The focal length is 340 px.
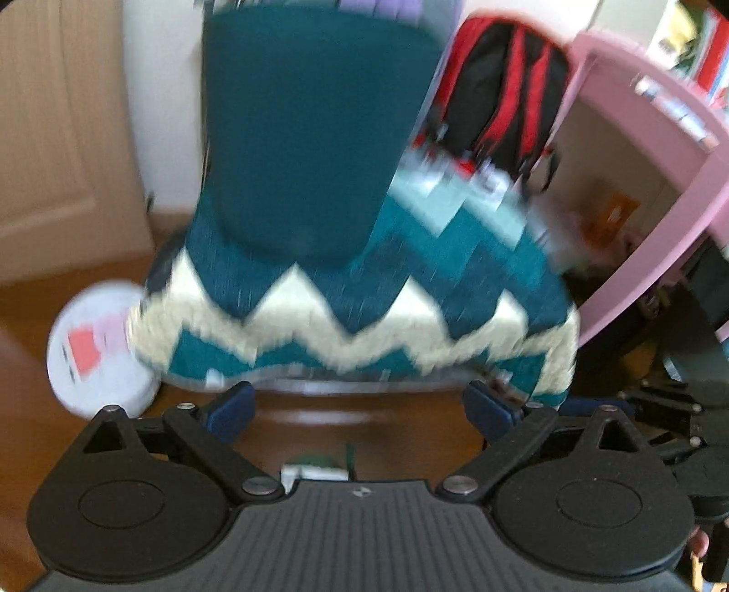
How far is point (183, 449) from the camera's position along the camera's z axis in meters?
0.076

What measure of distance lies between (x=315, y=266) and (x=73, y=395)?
1.616ft

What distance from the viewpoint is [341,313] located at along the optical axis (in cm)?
40.1

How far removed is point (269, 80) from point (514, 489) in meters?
0.294

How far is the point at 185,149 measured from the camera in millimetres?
698

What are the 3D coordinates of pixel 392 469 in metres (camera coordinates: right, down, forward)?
(0.070, 0.351, 0.660)

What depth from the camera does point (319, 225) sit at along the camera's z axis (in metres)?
0.368

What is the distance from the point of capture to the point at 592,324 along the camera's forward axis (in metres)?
0.516

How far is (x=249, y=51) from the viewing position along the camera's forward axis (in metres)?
0.203

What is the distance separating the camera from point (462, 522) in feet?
0.159

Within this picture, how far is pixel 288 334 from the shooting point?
0.419m

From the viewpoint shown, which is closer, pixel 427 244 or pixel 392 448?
pixel 427 244

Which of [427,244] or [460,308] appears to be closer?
[460,308]

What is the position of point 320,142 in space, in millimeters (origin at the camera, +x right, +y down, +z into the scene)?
(-35, -143, 280)

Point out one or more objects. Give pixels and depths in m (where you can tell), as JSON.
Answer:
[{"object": "white round container", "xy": [96, 346], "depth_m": 0.484}, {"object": "dark teal bin", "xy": [310, 137], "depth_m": 0.274}, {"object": "pink desk", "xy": [661, 160]}]

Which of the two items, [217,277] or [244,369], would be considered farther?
[244,369]

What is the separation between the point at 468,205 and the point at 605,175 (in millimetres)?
636

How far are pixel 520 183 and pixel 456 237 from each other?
0.303m
